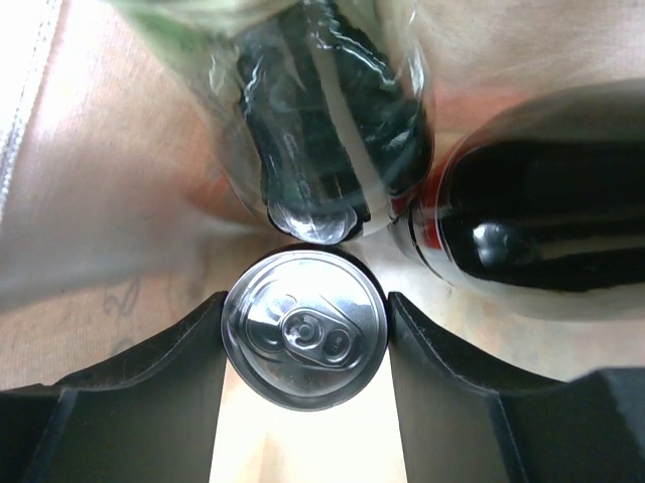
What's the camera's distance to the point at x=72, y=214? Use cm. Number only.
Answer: 8.1
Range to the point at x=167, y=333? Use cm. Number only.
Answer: 9.9
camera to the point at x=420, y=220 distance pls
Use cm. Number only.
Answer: 13.3
